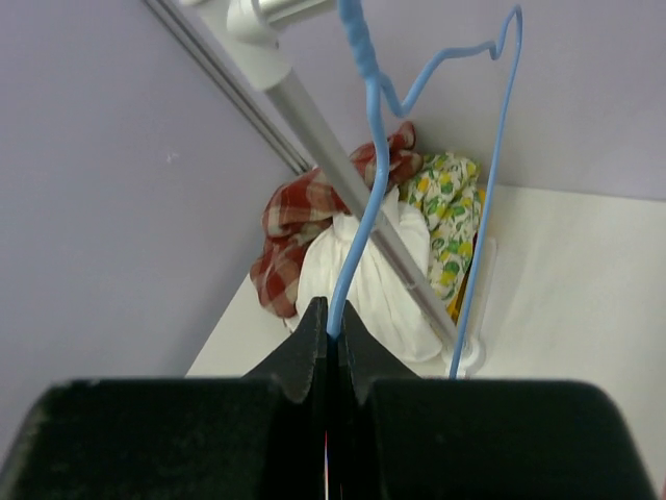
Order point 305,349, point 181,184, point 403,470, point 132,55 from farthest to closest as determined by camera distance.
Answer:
1. point 181,184
2. point 132,55
3. point 305,349
4. point 403,470

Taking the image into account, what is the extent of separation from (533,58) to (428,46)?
129mm

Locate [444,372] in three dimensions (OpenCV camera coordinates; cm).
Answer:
(15.5, 16.9, 58.5)

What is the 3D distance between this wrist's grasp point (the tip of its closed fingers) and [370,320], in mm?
426

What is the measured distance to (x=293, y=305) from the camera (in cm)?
68.1

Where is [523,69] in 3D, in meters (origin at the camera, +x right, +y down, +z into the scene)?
(0.223, -0.221, 0.482)

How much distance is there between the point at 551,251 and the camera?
1.982 feet

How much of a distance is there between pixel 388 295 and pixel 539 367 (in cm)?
22.0

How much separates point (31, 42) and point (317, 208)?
48.3cm

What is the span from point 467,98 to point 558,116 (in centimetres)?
11.9

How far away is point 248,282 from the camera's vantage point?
902mm

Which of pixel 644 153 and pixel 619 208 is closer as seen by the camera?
pixel 644 153

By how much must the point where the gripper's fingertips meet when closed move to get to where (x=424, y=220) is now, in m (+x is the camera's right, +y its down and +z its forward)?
(0.118, -0.065, 0.396)

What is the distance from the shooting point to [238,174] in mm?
903

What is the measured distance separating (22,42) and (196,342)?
24.26 inches

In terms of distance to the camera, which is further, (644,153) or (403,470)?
(644,153)

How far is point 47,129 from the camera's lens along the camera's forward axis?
62.5 cm

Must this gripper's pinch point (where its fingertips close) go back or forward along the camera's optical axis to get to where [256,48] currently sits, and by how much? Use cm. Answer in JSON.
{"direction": "forward", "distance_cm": 3.7}

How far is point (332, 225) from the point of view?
0.61 m

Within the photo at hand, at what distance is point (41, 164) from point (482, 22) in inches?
25.94

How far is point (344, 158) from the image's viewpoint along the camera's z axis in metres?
0.26

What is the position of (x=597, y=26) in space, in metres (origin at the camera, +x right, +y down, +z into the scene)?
(0.259, -0.226, 0.400)

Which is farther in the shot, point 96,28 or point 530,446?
point 96,28

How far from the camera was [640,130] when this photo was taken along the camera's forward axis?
48.0cm

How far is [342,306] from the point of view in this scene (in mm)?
129

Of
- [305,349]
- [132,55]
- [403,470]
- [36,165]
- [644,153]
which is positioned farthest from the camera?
[132,55]

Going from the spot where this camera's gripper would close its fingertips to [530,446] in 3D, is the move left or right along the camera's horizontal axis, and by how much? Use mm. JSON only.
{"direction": "right", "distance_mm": 16}
